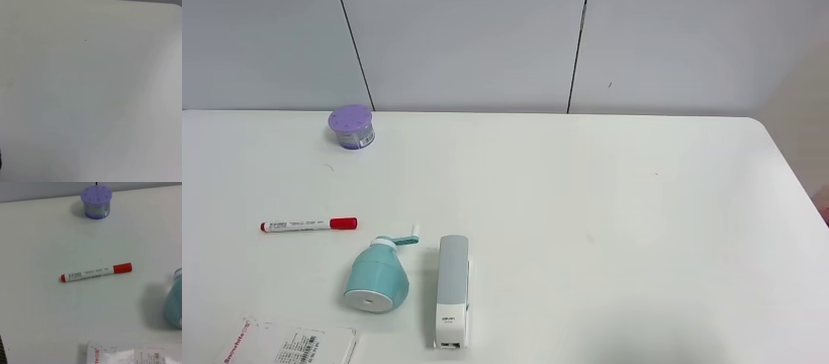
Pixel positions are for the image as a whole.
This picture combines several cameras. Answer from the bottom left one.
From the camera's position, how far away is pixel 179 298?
32.1 cm

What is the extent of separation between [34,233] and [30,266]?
10.3 cm

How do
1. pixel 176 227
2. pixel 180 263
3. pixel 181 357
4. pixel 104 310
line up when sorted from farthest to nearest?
pixel 176 227
pixel 180 263
pixel 104 310
pixel 181 357

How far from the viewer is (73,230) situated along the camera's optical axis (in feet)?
1.734

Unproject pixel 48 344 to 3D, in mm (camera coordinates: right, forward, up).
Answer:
(-64, 348, -107)

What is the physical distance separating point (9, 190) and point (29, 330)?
1.319ft

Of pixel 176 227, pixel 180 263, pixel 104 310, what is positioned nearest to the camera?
pixel 104 310

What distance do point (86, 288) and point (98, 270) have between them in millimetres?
42

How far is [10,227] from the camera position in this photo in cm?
54.2

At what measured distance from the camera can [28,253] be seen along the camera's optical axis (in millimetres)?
482

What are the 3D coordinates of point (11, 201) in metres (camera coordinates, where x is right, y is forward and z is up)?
(-0.212, 0.623, 0.190)

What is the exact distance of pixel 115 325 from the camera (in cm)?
36.3

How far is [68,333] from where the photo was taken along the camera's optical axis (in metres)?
0.358

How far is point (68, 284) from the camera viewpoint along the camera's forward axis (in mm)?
424

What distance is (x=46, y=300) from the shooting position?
40.2cm

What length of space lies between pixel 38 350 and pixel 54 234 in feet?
0.877

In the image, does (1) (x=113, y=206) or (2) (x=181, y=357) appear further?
(1) (x=113, y=206)

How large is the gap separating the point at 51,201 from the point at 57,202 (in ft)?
0.060

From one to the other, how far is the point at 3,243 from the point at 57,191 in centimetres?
21.7

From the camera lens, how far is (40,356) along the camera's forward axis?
0.337 metres

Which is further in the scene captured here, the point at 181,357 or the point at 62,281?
the point at 62,281

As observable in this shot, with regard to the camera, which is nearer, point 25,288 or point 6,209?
point 25,288

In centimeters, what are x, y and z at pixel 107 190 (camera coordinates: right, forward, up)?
(3.9, 54.0, 19.1)
